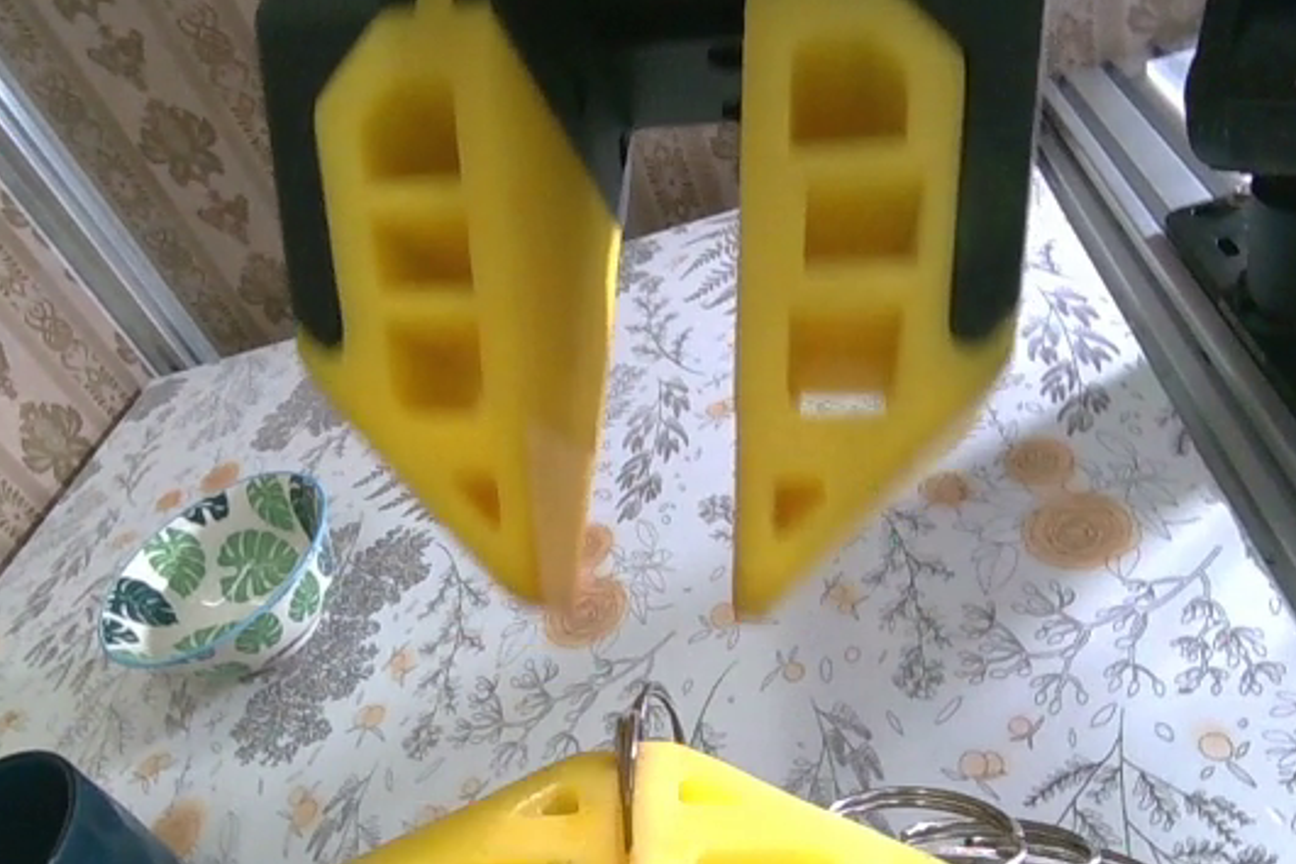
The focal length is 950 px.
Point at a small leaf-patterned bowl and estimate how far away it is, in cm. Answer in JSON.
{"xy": [223, 594], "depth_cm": 50.1}
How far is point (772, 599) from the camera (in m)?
0.10
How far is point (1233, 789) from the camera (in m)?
0.27
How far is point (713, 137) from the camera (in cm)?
68.2
